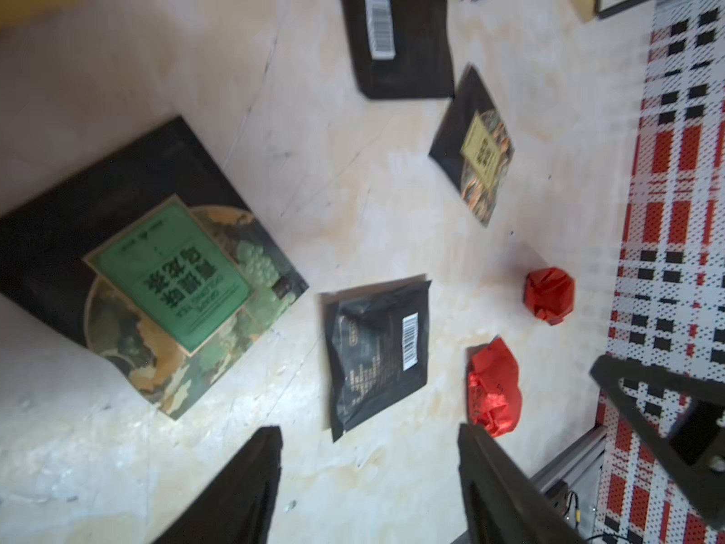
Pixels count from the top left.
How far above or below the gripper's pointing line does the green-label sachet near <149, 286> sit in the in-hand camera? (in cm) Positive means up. 2.7
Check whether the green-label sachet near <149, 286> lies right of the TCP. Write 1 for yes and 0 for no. 0
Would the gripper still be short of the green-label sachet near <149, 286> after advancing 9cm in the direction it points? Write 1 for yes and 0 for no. 0
